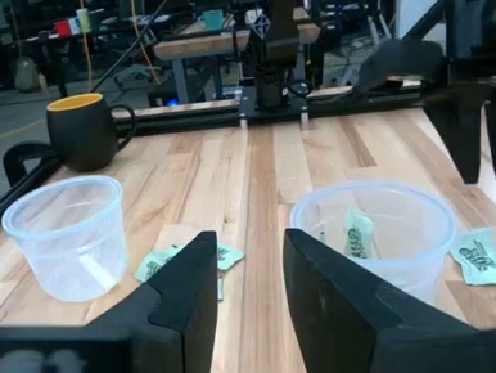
### How far laterally do the gripper fingers have to travel to be aligned with the pale green packet at [486, 270]?
21.0cm to the right to line up with the pale green packet at [486, 270].

### What vertical jog, in the tool frame, puts the fingertips in line with the pale green packet at [486, 270]?
Just 13.2cm down.

### How deep is the pale green packet at [486, 270] relative to the fingertips, in the gripper's pointing direction?
I'd say 19.6cm.

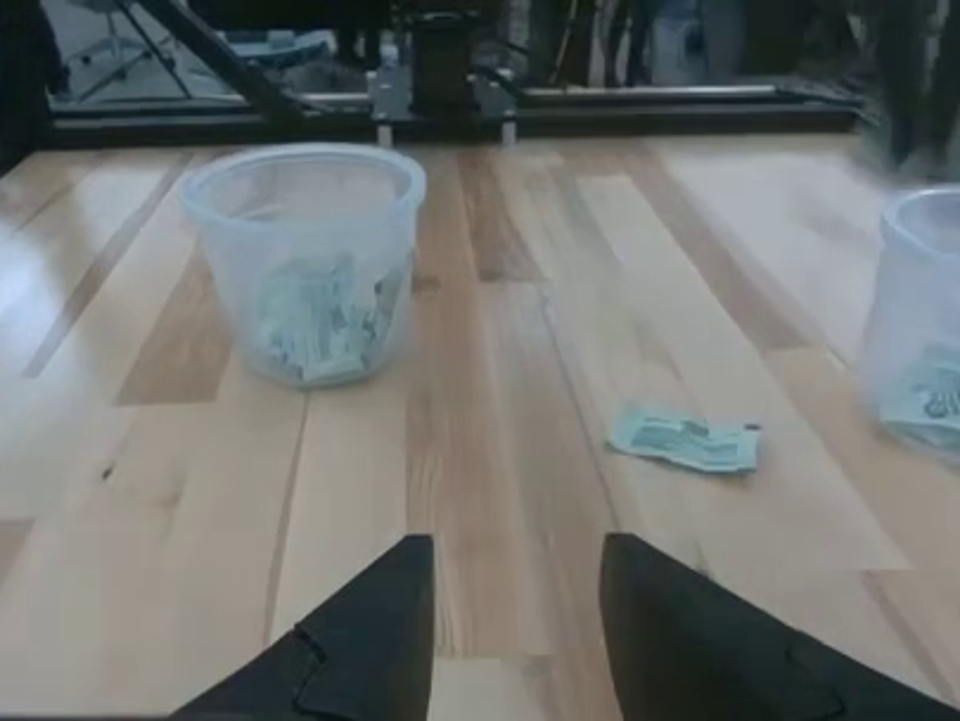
### How far laterally do the gripper fingers have to travel to be aligned with the pale green packet at [657, 435]?
7.8cm to the right to line up with the pale green packet at [657, 435].

### How deep is the pale green packet at [657, 435] relative to the fingertips, in the gripper's pointing direction?
I'd say 20.9cm.

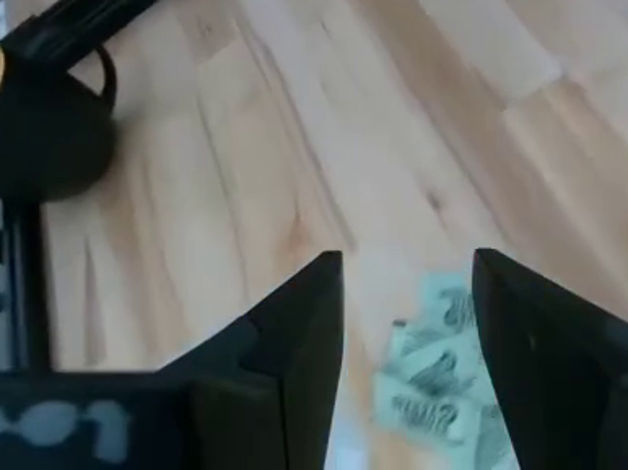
### How far laterally do the gripper fingers have to travel to be aligned with the mug?
24.7cm to the left to line up with the mug.

### How deep is the mug relative to the fingertips, in the gripper's pointing direction?
I'd say 24.7cm.

